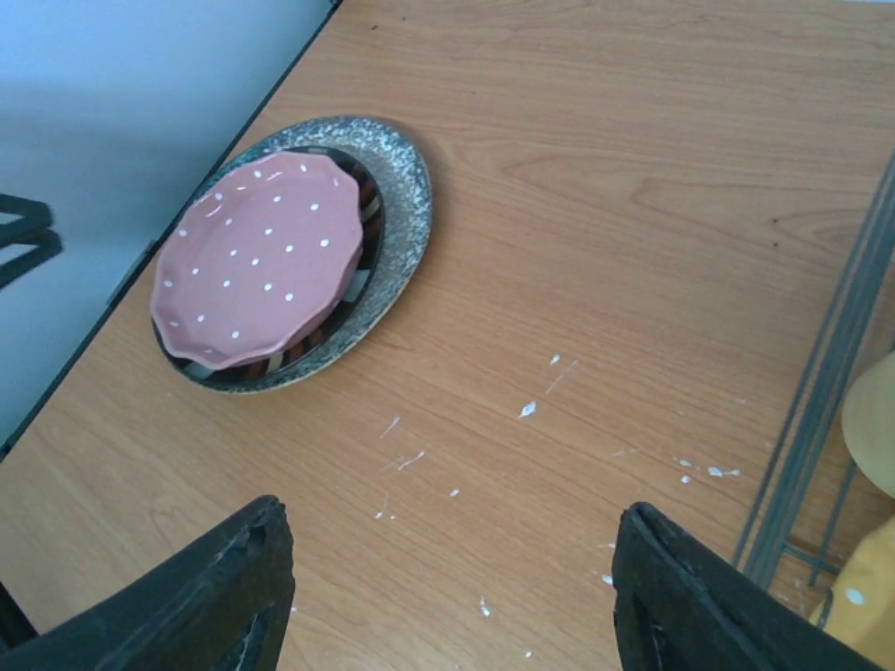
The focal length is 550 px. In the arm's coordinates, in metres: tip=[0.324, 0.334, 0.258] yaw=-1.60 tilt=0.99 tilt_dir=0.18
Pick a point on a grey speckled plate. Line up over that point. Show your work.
Grey speckled plate: pixel (396, 167)
Where the gripper would land: (596, 583)
Gap right in the image ≈ -0.124 m
Gap up in the image ≈ 0.325 m
Image right, in the arm's axes = (cos(yaw), sin(yaw)) = (cos(-1.60), sin(-1.60)) = (-0.029, -1.000)
Image up, in the arm's axes = (-sin(yaw), cos(yaw)) = (1.000, -0.029)
Move = gap right × image right + gap up × image up = -0.124 × (-0.029, -1.000) + 0.325 × (1.000, -0.029) = (0.329, 0.115) m
Goal = tip + move = (0.324, 0.334) + (0.329, 0.115) = (0.653, 0.449) m
Length of the move = √(0.329² + 0.115²) = 0.349 m
Lined up before moving (within 0.02 m)? 0.349 ≥ 0.02, so no
